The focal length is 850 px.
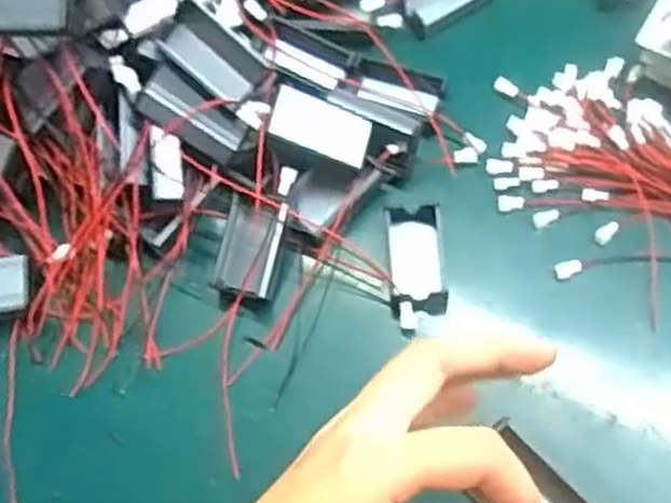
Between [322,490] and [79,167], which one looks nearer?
[322,490]

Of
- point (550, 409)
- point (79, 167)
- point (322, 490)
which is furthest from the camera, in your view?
point (79, 167)

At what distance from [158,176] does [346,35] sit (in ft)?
0.45

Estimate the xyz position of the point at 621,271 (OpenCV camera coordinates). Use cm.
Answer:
(15.0, 1.0, 43.3)

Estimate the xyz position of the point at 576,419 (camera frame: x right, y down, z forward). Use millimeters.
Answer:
(120, 83, 407)

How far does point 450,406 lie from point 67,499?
0.626 ft

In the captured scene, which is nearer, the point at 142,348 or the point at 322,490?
the point at 322,490

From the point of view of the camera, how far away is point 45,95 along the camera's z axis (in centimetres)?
44.9

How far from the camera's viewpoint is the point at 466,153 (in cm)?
46.6

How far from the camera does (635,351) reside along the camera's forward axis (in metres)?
0.42

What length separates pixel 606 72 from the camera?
47.8 cm

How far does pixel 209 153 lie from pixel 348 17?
0.12m

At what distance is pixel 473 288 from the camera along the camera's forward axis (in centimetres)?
44.3

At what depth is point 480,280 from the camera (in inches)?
17.49

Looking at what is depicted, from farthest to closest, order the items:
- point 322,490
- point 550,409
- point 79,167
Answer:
point 79,167 → point 550,409 → point 322,490

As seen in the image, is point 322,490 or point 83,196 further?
point 83,196

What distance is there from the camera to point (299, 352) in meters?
0.43

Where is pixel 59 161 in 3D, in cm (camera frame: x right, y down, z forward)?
(-13.4, -4.3, 45.0)

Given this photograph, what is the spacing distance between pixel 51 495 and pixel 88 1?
22.8 cm

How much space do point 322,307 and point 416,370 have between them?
0.457 ft

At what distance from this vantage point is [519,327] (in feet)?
1.41

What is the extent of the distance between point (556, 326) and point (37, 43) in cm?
28.3

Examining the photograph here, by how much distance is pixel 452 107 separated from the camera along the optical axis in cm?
48.1
